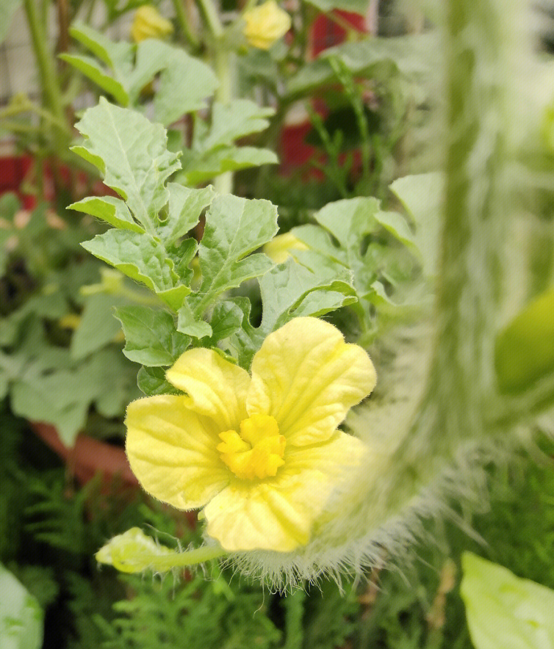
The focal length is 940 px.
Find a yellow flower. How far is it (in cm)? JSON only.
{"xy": [254, 434], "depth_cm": 13.1}
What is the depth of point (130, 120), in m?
0.141
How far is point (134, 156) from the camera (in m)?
0.138
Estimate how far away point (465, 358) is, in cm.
10.0
